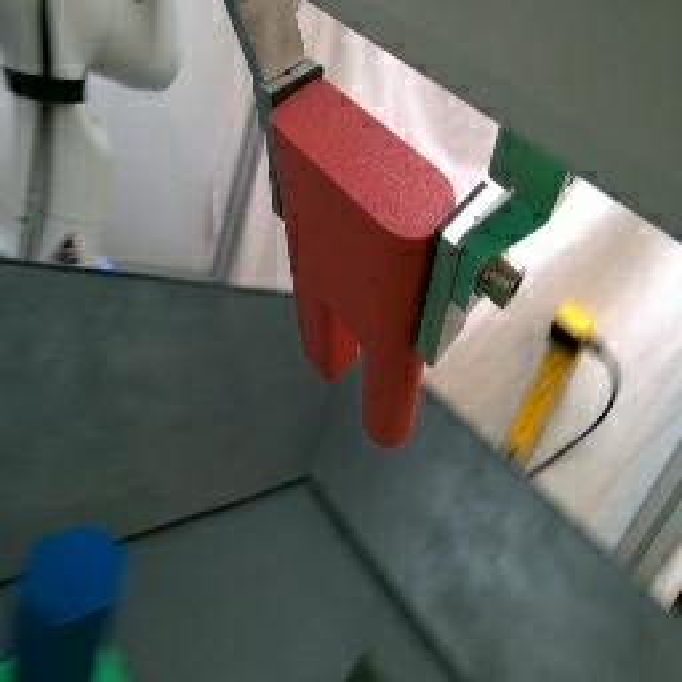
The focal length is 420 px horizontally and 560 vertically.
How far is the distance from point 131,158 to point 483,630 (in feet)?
3.080

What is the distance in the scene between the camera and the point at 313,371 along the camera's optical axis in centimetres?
65.4

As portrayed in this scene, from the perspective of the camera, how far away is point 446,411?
622 mm

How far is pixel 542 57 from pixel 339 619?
488mm

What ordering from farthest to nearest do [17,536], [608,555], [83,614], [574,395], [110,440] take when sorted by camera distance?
[574,395]
[608,555]
[110,440]
[17,536]
[83,614]

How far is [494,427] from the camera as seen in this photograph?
66.5cm

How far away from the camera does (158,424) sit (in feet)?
1.504

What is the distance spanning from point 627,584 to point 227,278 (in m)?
0.909

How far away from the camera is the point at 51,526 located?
1.222 ft

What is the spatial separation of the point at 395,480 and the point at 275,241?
0.583 metres

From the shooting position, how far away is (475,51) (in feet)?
0.215

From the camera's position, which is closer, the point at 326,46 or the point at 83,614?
the point at 83,614

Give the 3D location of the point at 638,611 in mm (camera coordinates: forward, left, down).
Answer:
(467, -344, 227)

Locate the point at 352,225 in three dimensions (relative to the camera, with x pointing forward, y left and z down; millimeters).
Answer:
(113, -5, -24)

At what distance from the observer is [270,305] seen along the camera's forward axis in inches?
23.91

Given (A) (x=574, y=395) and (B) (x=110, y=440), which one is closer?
(B) (x=110, y=440)

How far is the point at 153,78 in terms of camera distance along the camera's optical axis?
557 millimetres

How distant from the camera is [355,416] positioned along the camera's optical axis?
0.644 meters

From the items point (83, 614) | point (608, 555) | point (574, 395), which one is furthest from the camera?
point (574, 395)

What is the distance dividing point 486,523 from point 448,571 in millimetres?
69

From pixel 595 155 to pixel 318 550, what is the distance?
1.718 ft

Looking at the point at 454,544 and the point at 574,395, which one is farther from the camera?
the point at 574,395

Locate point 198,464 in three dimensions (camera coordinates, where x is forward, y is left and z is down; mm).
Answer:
(487, 157, 107)
